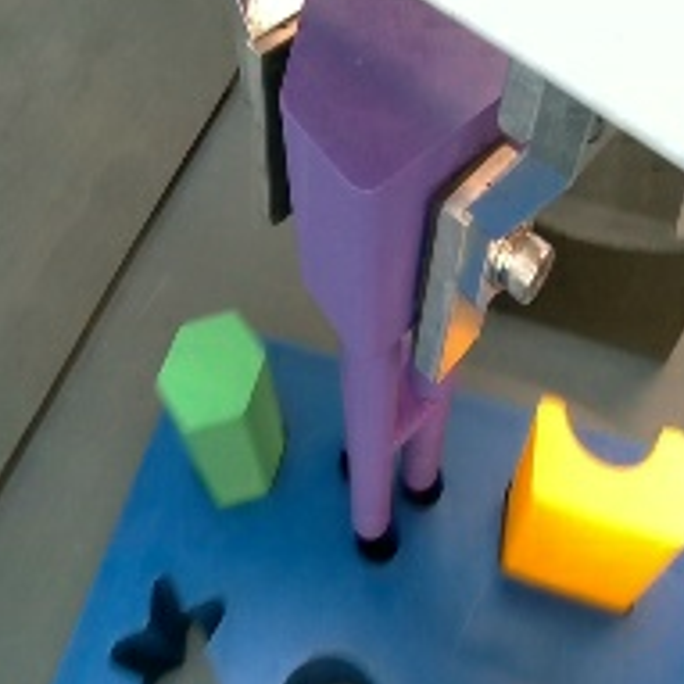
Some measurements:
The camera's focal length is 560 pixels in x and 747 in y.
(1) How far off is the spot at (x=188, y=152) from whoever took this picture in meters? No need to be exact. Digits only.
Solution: 0.41
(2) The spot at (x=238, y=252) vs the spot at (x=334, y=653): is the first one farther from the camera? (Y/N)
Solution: Y
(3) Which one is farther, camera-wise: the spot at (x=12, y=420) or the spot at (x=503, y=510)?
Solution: spot at (x=12, y=420)
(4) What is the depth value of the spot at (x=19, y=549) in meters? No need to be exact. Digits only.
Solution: 0.28
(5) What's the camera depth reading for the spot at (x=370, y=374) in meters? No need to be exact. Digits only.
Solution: 0.17
